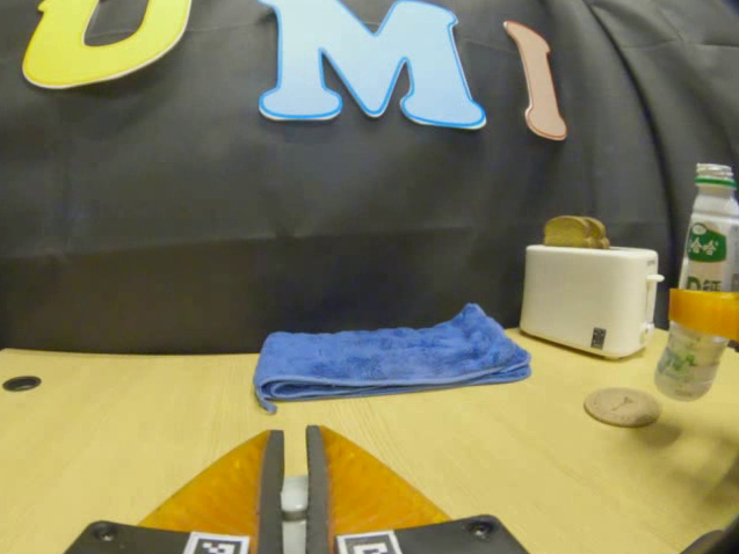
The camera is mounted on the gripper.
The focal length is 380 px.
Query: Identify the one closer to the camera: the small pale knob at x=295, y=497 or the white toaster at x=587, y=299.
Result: the small pale knob
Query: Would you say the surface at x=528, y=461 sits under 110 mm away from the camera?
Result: no
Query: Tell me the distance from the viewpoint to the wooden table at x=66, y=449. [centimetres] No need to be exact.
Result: 21 cm
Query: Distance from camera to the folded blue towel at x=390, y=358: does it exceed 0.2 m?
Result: yes
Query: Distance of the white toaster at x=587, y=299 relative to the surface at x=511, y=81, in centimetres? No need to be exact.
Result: 48 cm
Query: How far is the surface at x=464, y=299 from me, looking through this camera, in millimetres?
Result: 617 mm
